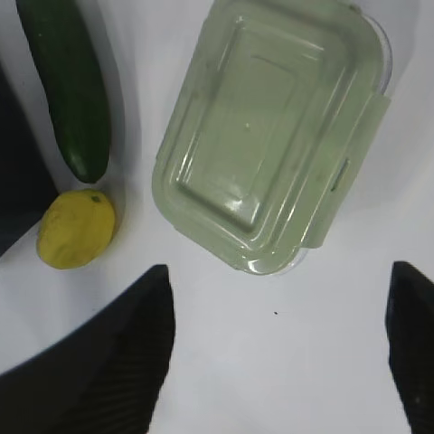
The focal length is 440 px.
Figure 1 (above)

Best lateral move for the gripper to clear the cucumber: right.
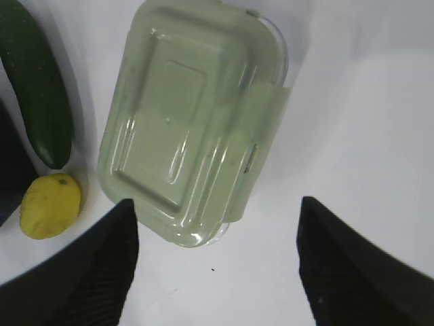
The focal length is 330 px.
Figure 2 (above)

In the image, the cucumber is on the left.
